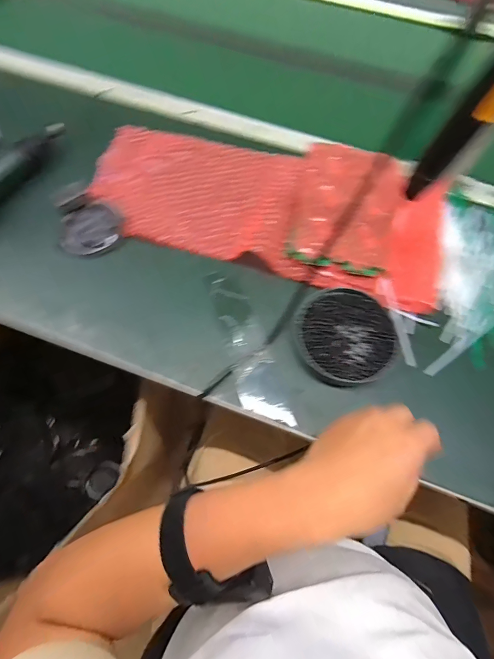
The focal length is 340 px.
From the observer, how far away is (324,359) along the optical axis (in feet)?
1.211

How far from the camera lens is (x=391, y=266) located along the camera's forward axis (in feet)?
1.379

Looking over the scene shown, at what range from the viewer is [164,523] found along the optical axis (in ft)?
0.867

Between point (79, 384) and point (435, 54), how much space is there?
1117 millimetres

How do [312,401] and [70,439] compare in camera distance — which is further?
[70,439]

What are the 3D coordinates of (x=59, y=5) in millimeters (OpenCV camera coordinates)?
(-345, -597, 619)

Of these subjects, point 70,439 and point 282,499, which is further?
point 70,439

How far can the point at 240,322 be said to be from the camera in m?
0.403

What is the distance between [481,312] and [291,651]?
393 millimetres

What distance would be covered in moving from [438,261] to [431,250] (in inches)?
0.64

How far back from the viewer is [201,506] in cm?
25.9

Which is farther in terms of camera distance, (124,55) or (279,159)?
(124,55)

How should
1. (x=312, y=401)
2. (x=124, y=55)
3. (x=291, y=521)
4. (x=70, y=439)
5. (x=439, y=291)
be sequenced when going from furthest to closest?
(x=70, y=439)
(x=124, y=55)
(x=439, y=291)
(x=312, y=401)
(x=291, y=521)

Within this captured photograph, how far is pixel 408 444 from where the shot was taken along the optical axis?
254 mm

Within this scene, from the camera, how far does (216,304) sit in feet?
1.354

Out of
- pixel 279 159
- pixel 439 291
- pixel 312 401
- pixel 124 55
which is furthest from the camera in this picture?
pixel 124 55

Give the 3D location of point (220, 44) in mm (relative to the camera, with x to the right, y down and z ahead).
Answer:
(-52, -565, 668)

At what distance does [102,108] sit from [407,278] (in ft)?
2.080

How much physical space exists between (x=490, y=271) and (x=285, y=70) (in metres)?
0.539

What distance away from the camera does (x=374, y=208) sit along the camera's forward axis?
17.45 inches

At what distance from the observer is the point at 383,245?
42.8 centimetres

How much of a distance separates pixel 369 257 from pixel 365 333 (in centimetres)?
10.2

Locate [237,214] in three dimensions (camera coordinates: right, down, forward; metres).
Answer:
(-0.012, -0.155, 0.451)
